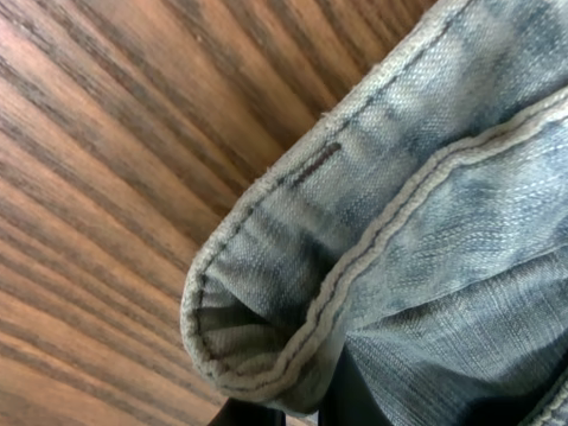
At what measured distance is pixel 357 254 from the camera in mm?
83

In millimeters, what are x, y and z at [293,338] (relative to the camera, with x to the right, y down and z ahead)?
(2, 27, 84)

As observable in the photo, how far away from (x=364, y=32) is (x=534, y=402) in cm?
13.4

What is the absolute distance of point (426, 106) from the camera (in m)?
0.067

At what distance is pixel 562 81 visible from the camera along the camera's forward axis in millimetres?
68

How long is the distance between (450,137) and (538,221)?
3.3 cm

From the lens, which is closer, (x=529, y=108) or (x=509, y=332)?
(x=529, y=108)

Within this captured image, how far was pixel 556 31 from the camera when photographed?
62 millimetres

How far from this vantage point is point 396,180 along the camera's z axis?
0.075 metres

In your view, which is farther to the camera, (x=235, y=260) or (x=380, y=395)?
(x=380, y=395)

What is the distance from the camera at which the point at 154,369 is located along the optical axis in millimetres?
101

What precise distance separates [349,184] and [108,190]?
0.145ft

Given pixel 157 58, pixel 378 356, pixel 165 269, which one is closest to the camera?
pixel 157 58

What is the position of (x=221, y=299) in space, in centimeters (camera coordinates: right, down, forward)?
(-1.3, 1.8, 8.1)

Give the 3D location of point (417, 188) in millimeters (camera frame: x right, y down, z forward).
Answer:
(27, -5, 76)

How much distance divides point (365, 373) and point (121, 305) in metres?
0.067

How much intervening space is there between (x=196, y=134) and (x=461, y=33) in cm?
4.7

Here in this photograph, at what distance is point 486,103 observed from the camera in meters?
0.069

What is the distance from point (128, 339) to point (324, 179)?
0.062 meters

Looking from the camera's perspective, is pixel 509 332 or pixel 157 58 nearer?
pixel 157 58

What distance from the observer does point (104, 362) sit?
0.319 ft

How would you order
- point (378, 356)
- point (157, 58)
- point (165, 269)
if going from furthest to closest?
point (378, 356) > point (165, 269) > point (157, 58)

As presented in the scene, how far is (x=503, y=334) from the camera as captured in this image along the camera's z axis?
10.6 centimetres
